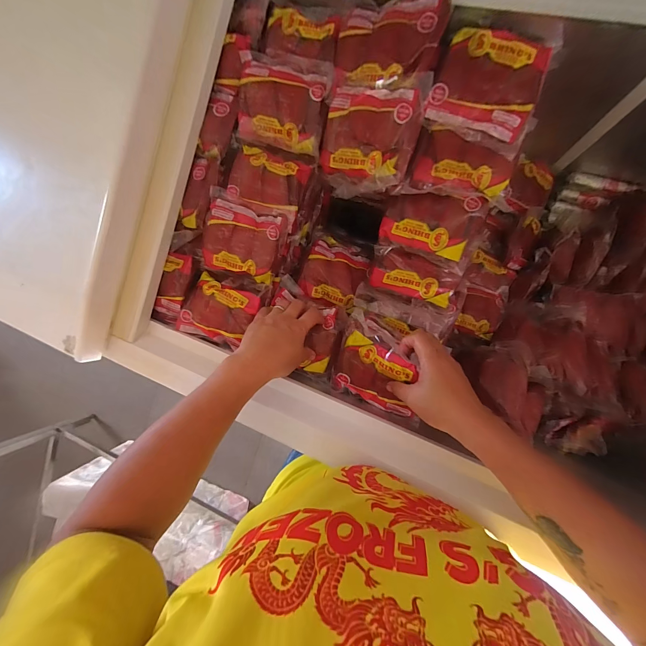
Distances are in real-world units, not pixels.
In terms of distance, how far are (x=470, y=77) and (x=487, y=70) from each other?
2.1 cm

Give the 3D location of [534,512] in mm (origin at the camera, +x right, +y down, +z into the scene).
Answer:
(200, 179, 280)

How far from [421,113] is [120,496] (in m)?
0.523

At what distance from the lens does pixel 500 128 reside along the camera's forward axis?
14.66 inches

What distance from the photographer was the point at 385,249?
0.450 meters

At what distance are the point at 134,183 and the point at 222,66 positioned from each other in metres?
0.208

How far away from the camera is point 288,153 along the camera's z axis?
0.435 meters

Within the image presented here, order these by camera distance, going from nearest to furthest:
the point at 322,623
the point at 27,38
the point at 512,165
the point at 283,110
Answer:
the point at 322,623
the point at 512,165
the point at 283,110
the point at 27,38

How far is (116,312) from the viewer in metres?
0.443

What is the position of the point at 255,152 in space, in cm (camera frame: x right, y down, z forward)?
(-9.9, -25.1, 43.6)

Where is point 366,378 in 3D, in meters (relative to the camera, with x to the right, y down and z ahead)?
(0.062, 0.079, 0.419)

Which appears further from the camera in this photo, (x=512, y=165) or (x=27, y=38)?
(x=27, y=38)

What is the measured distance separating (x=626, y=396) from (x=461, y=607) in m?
0.657

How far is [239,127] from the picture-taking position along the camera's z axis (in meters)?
0.431

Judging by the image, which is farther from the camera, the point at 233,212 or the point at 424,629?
the point at 233,212

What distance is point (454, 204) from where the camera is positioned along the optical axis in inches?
15.88

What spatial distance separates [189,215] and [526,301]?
0.600 m

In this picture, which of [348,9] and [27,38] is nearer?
[348,9]

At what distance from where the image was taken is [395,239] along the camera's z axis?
0.439m

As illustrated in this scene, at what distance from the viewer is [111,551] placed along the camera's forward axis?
8.72 inches

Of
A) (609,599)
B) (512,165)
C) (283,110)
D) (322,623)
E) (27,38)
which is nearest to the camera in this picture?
(322,623)

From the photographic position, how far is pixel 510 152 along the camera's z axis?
0.375 m

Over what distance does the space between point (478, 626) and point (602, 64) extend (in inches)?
27.12
